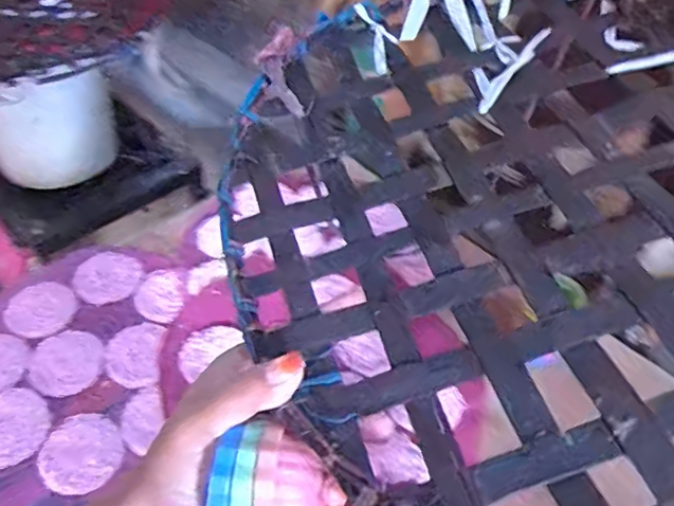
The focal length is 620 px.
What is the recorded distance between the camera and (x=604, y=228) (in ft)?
0.953

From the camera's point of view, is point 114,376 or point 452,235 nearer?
point 452,235

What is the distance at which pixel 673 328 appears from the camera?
0.253 m

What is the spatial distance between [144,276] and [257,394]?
55.7 centimetres

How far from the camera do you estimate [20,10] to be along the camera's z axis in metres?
0.869

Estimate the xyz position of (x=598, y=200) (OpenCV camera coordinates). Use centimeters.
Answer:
(12.6, -2.5, 30.3)

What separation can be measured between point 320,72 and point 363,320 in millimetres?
176

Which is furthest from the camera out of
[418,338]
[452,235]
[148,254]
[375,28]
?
[148,254]

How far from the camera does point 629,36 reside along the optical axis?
382mm

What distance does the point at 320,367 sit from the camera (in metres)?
0.272

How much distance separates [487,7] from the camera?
1.350 feet

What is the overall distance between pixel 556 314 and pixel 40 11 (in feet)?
2.838

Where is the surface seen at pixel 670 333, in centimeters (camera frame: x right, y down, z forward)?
(13.4, 3.3, 25.3)

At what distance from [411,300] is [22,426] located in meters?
0.520

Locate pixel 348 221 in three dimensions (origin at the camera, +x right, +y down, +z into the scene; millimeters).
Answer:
(6, -16, 323)

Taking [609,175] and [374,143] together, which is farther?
[374,143]

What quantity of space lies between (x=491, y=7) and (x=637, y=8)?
89mm

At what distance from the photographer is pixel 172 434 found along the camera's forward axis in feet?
0.874

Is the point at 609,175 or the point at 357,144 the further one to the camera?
the point at 357,144

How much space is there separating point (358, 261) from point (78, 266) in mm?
594

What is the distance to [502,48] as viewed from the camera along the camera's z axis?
0.385 meters

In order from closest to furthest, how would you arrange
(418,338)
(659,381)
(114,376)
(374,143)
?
1. (659,381)
2. (418,338)
3. (374,143)
4. (114,376)

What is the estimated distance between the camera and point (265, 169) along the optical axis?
343mm
